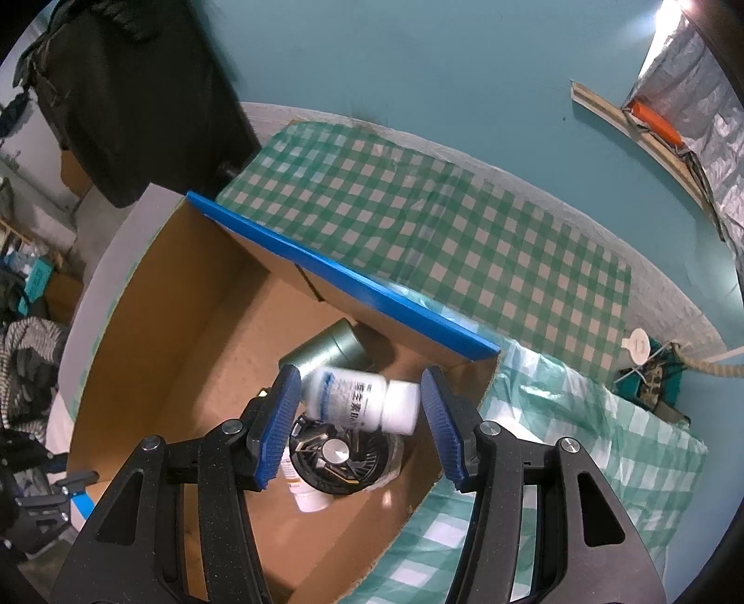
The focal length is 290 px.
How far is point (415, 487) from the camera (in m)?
0.12
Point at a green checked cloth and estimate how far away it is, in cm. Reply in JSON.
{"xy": [401, 214], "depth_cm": 65.5}
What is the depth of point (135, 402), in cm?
19.4
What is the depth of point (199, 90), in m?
0.64
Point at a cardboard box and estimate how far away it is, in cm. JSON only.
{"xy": [208, 313], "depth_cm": 25.1}
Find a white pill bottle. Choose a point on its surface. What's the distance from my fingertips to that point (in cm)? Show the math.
Where the fingertips would meet: at (362, 379), depth ≈ 12.9 cm
White pill bottle: at (339, 397), depth ≈ 9.8 cm
Forward = object depth − fingertip depth = 9.8 − 12.9 = -3.1 cm
Right of the fingertips ≈ -0.9 cm
Down from the fingertips ≈ -0.2 cm
Total distance = √(forward² + right² + down²) = √((-3.1)² + (-0.9)² + (-0.2)²) = 3.2 cm
